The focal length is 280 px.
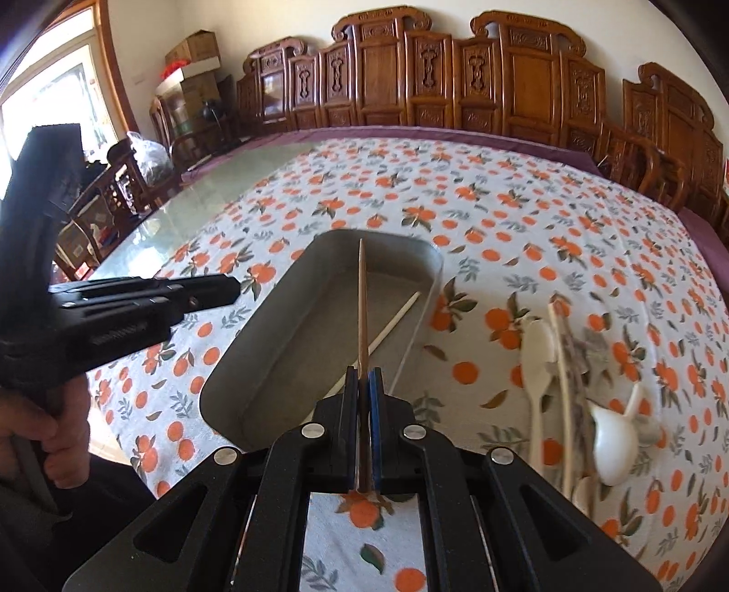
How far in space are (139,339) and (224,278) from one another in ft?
0.269

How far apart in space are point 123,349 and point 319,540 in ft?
0.542

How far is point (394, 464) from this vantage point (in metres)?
0.064

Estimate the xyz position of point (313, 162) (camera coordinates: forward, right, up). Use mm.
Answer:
(574, -112, 331)

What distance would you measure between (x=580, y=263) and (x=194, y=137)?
1.922 metres

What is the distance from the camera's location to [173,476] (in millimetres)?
171

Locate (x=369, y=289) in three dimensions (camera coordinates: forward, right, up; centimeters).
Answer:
(27.8, 0.6, 1.7)

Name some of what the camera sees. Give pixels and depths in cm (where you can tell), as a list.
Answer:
- brown chopstick [362,310]: 16.3 cm
- white plastic spoon [538,354]: 19.3 cm
- pale chopstick [387,330]: 24.3 cm
- grey metal tray [237,354]: 19.5 cm
- white ceramic soup spoon [613,445]

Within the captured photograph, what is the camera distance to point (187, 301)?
13.3 cm

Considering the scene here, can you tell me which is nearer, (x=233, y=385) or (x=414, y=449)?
(x=414, y=449)

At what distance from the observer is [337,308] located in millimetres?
270

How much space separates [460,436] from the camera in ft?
0.578

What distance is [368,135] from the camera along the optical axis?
1039 millimetres

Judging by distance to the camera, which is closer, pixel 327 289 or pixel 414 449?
pixel 414 449

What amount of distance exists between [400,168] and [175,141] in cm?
155.7

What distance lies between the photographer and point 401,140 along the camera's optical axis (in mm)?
612

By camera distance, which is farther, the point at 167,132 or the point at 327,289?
the point at 167,132

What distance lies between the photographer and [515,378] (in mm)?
196
